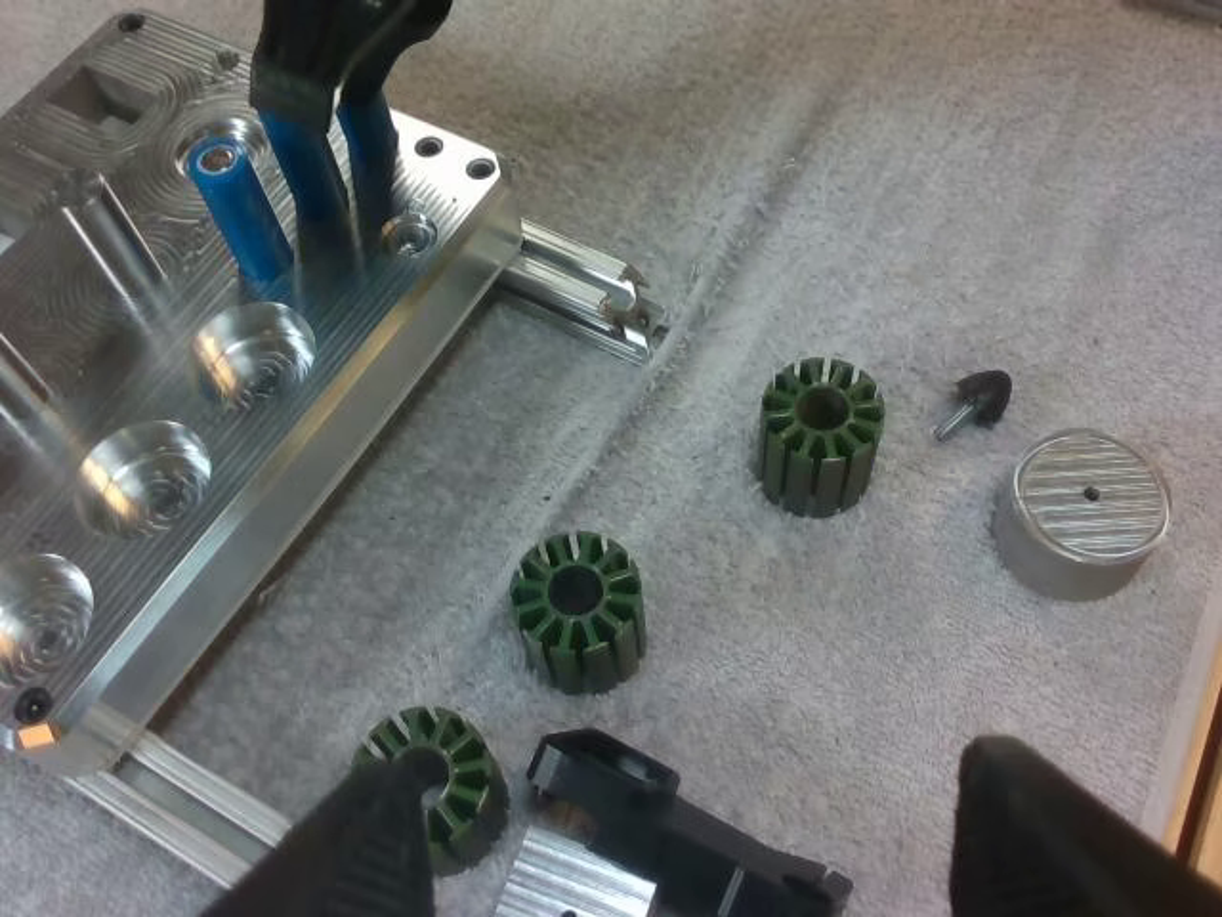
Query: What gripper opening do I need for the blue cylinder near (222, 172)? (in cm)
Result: Best guess: 1.7cm.
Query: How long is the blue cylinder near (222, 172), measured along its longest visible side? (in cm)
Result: 4.5cm or so.
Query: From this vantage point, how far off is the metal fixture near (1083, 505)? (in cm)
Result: That's 35.5cm.
